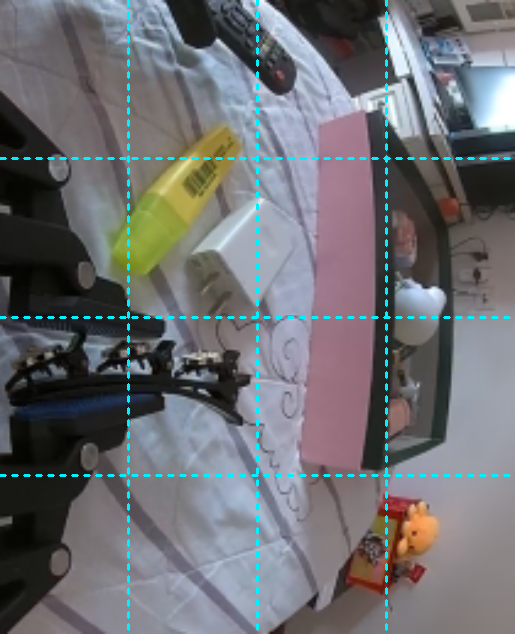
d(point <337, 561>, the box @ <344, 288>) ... 24.1 centimeters
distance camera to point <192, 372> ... 12.7 centimeters
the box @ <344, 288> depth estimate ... 23.2 centimeters
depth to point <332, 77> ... 31.5 centimeters
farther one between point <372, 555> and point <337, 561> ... Point <372, 555>
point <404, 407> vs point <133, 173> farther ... Point <404, 407>
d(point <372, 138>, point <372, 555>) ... 119.1 centimeters
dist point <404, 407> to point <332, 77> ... 34.2 centimeters
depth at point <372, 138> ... 24.3 centimeters
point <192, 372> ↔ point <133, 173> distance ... 9.1 centimeters
